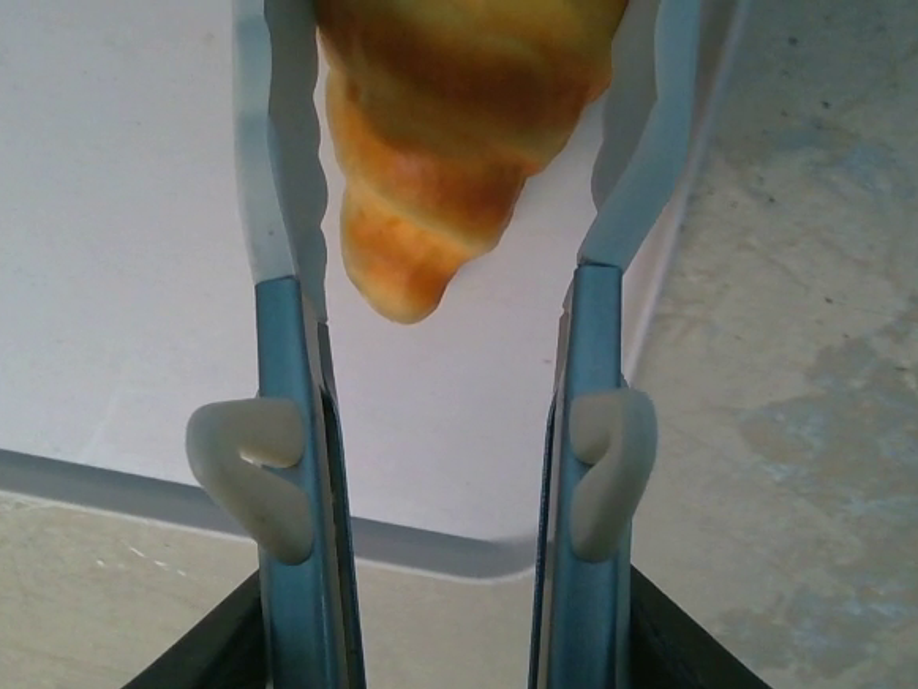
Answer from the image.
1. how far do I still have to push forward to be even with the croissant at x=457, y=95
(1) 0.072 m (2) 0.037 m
(1)
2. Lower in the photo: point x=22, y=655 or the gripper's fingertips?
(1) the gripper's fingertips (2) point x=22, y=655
(2)
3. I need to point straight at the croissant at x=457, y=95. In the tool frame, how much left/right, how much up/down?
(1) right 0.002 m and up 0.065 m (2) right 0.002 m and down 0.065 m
(1)
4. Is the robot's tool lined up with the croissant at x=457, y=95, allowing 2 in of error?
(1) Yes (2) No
(2)
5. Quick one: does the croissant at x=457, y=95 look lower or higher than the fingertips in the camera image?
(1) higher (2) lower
(1)
